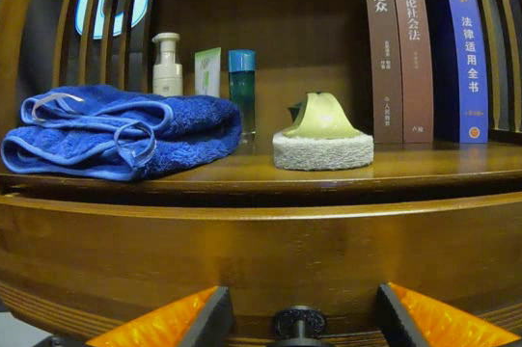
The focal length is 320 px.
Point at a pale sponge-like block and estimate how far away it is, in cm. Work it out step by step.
Location: (300, 154)
Edge pixels: (273, 150), (372, 152)
Span in the image = √((372 - 273)² + (152 - 150)²) = 99 px
Actual span ≈ 6.8 cm
Distance from the camera = focal length · actual span / span in the image = 320 · 6.8 / 99 = 22.0 cm
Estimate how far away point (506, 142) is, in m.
0.336
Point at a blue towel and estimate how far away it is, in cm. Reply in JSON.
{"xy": [102, 132], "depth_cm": 17.9}
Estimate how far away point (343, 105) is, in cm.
50.5
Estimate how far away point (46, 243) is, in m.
0.132
